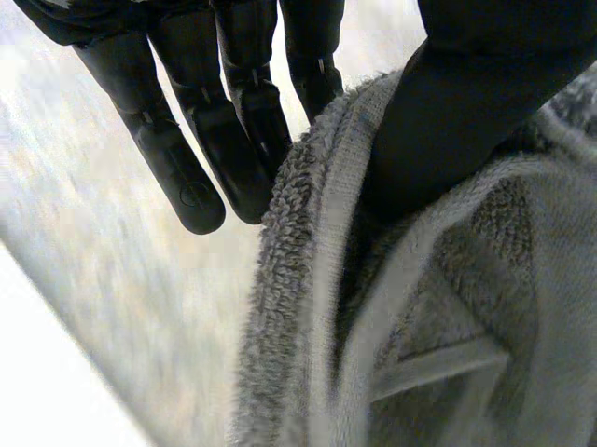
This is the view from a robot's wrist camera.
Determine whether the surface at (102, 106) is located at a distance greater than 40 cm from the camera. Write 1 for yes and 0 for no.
1

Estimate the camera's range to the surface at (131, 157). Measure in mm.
486 mm

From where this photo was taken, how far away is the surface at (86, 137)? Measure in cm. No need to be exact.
49 cm

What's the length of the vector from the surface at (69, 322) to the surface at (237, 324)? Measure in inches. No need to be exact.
8 in

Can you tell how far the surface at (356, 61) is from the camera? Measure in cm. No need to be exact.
52 cm

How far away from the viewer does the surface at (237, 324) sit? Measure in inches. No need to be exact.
17 in

